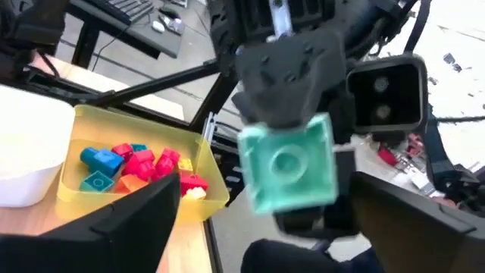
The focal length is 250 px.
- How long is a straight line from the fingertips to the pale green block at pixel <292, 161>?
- About 0.022 meters.
